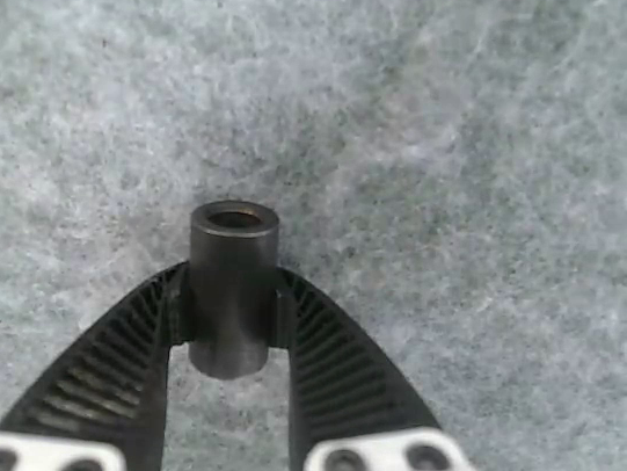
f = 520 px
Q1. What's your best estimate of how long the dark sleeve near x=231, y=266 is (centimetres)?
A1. 4.0 centimetres

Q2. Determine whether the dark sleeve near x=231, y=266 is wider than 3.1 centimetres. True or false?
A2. false

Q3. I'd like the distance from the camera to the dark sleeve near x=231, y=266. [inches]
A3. 4.2 inches

